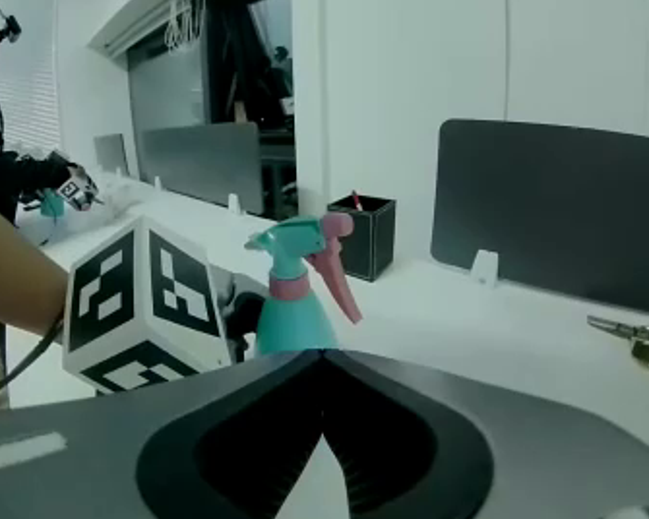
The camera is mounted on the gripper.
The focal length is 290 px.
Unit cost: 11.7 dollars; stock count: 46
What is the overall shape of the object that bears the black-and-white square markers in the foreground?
It is shaped like a cube.
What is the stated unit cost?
The stated unit cost is 11.7 dollars.
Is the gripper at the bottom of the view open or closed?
It is unclear from this view.
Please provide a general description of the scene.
The photo shows a white work surface with a teal and pink spray bottle, a black pen holder and dark upright panels along the wall. A cube covered in black-and-white markers is attached near an arm on the left, and a dark grey device occupies the bottom of the view. A mirror or opening in the background shows further dark objects.
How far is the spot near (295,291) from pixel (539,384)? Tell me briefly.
About 0.274 metres apart.
